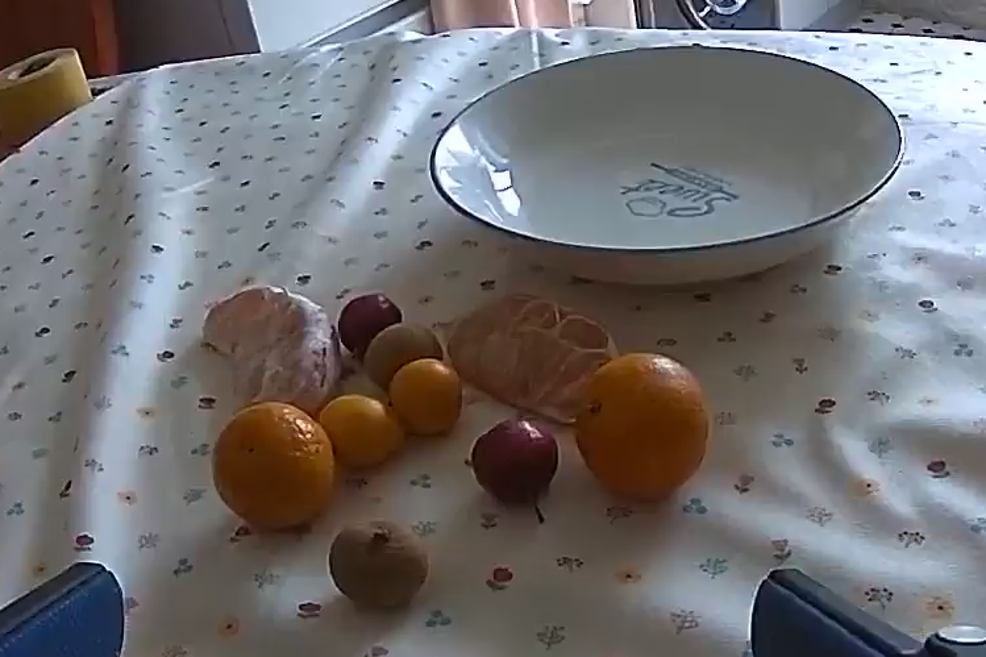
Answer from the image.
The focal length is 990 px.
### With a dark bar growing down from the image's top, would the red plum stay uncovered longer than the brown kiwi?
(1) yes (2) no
(2) no

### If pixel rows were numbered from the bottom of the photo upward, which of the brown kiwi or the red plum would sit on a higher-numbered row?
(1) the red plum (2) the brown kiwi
(1) the red plum

